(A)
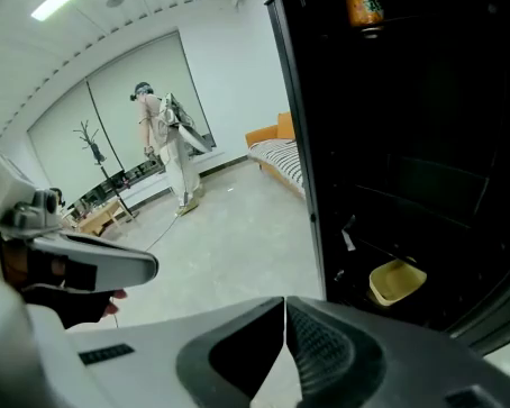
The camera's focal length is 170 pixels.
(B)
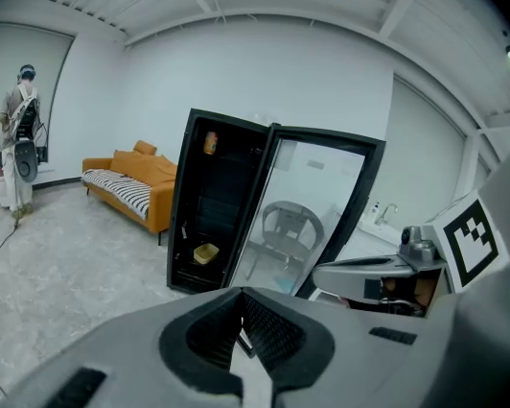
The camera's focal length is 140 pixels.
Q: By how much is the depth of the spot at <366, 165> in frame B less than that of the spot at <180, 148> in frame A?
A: 5.4 feet
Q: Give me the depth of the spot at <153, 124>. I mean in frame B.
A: 4.9 feet
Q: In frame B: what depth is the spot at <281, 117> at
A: 4.1 feet
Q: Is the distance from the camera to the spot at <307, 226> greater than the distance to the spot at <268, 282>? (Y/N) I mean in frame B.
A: N
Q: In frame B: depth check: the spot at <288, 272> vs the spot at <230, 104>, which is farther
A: the spot at <230, 104>
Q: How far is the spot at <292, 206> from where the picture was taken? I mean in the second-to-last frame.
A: 4.5 feet
